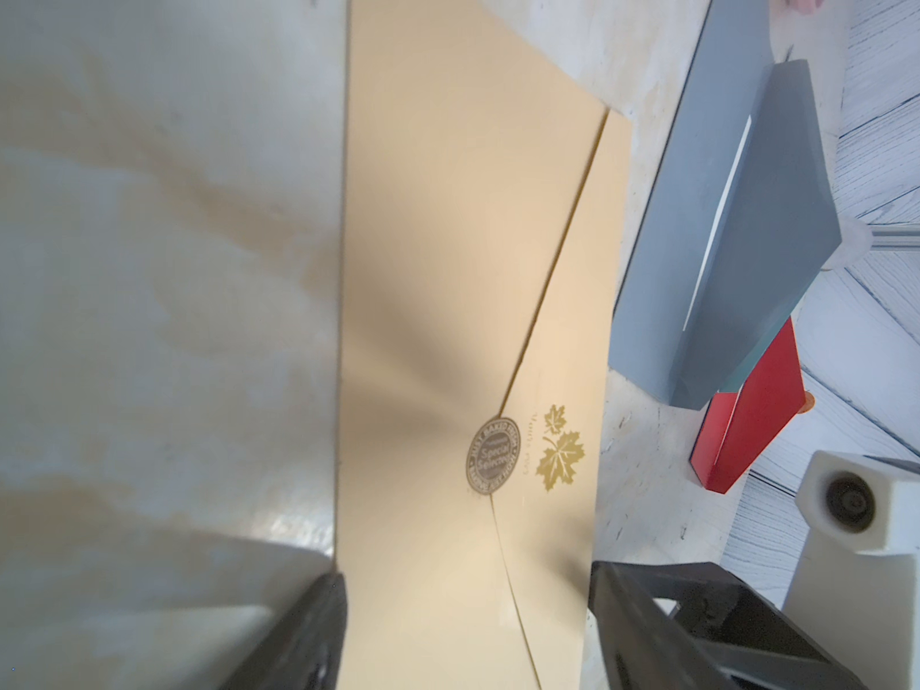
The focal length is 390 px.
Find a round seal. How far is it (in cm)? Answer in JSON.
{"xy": [496, 444], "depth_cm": 12.1}
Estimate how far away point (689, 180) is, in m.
0.18
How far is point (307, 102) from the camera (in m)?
0.07
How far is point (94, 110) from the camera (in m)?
0.05
